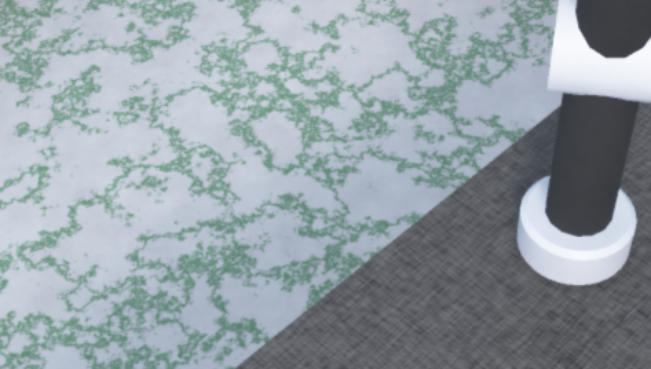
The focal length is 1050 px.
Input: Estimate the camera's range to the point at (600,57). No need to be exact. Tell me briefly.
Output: Its depth is about 55 cm.
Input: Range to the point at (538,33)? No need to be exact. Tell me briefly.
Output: It's 183 cm away.
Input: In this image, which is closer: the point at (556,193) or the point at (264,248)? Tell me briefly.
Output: The point at (556,193) is in front.
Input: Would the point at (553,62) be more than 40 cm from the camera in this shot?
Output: yep
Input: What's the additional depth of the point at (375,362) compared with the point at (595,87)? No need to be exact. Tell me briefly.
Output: 9 cm, approximately.
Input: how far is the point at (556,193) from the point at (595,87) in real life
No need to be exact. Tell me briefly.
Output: Estimated: 11 cm.
